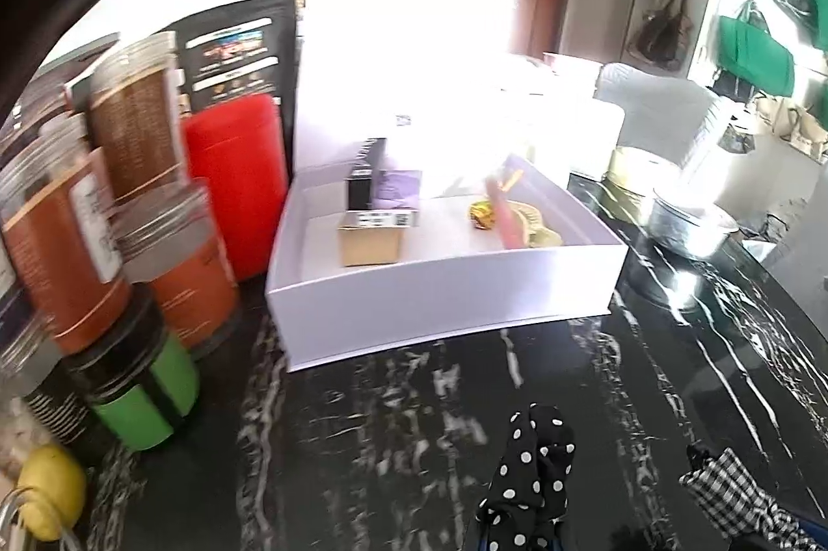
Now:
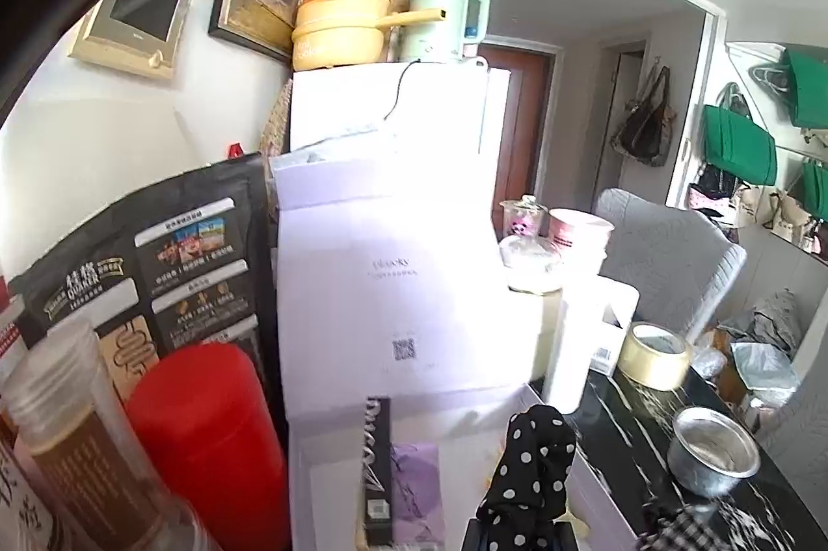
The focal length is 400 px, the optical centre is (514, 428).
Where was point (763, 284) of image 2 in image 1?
[779, 192]
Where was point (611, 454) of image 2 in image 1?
hidden
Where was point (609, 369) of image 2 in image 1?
[598, 177]
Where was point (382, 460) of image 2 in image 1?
[372, 157]
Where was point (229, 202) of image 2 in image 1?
[267, 20]
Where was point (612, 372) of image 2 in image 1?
[601, 180]
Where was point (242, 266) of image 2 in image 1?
[273, 60]
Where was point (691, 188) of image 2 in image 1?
[706, 90]
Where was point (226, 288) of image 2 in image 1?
[257, 76]
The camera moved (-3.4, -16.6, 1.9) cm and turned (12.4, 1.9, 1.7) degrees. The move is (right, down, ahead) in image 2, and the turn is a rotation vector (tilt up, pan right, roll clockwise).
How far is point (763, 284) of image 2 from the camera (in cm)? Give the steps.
Same point in image 1: (779, 192)
Lens distortion: too large to triangulate
Depth ≈ 187.4 cm
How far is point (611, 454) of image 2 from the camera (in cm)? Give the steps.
Same point in image 1: hidden, so can't triangulate
Depth ≈ 40.6 cm
